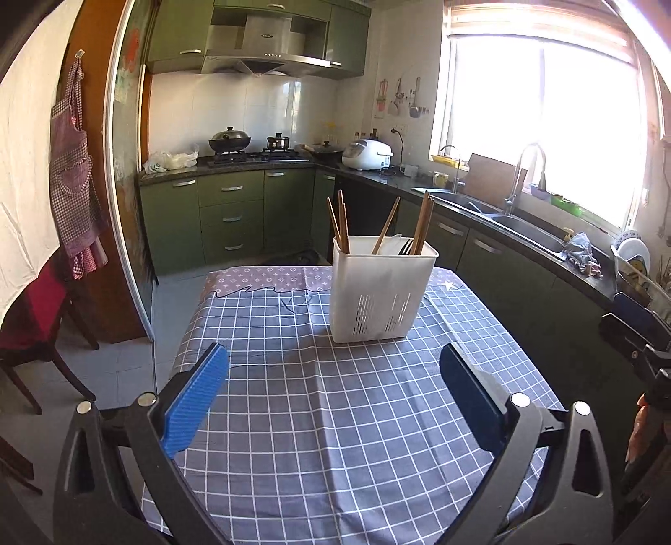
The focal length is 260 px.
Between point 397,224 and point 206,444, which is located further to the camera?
point 397,224

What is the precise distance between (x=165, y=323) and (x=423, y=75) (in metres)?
2.40

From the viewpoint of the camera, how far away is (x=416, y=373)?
35.1 centimetres

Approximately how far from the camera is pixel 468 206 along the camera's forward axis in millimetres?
1128

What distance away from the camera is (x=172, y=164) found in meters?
1.42

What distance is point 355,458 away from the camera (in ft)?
0.77

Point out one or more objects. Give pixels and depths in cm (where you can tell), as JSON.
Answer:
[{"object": "red chair", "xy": [38, 319]}, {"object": "white slotted utensil holder", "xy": [380, 289], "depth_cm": 35.0}, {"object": "checked tablecloth", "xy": [336, 428], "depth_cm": 27.0}, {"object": "dark fork", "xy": [405, 248], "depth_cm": 39.0}]

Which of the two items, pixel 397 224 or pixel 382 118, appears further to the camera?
pixel 382 118

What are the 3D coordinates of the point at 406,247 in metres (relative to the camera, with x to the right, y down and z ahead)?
(0.113, -0.043, 0.389)

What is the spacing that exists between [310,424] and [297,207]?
180.1 centimetres

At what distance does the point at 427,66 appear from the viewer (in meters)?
1.31

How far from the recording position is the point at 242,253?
1.88 meters

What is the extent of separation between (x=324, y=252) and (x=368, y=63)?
5.669 feet

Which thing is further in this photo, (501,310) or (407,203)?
(407,203)

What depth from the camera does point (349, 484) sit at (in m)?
0.21

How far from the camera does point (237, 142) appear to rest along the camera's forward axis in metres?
1.57

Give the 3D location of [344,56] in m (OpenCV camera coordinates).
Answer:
(0.096, -1.791, 1.559)

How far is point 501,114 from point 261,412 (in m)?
1.80
